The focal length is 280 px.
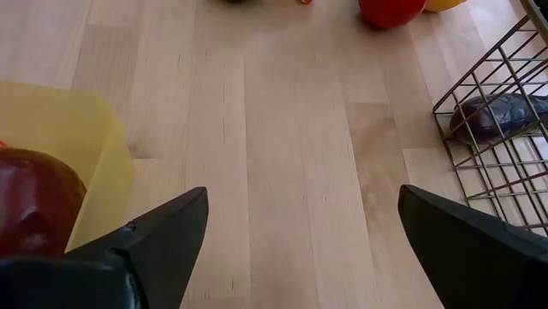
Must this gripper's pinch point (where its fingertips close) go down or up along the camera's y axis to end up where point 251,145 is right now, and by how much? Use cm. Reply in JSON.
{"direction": "up", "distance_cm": 2.7}

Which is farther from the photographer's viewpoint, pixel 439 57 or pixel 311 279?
pixel 439 57

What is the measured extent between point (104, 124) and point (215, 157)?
8.5 centimetres

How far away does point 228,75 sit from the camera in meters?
0.260

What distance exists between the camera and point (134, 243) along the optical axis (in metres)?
0.066

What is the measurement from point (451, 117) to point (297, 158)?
0.168 meters

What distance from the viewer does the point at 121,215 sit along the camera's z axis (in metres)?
0.199

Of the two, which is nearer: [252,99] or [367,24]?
[252,99]

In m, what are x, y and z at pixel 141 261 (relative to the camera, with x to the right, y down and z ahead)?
(-0.031, 0.025, 0.066)

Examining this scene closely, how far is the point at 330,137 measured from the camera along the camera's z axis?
0.837 ft

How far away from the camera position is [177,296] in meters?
0.085

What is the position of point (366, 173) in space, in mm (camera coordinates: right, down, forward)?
(82, 17, 250)

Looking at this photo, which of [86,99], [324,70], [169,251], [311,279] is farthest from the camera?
[324,70]

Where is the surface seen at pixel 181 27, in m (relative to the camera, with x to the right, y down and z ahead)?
(-0.090, -0.124, 0.272)

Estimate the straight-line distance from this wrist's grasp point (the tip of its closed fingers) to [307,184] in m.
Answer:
0.130

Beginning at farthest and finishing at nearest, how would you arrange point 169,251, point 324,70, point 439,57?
point 439,57 > point 324,70 > point 169,251

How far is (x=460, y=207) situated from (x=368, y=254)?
0.158m

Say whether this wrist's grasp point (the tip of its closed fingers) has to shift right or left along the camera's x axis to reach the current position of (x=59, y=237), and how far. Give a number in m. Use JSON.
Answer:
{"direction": "left", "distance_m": 0.113}

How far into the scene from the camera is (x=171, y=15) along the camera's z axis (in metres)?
0.276

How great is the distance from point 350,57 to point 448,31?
14.1 cm

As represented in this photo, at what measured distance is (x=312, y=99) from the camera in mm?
264

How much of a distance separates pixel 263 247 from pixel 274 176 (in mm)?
57

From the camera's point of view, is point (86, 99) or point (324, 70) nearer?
point (86, 99)

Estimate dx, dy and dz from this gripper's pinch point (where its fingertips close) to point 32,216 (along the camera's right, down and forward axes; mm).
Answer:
(-122, 10, 19)

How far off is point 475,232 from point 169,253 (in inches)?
3.19

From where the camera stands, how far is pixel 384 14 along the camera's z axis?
0.281 m

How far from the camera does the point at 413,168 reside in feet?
0.852
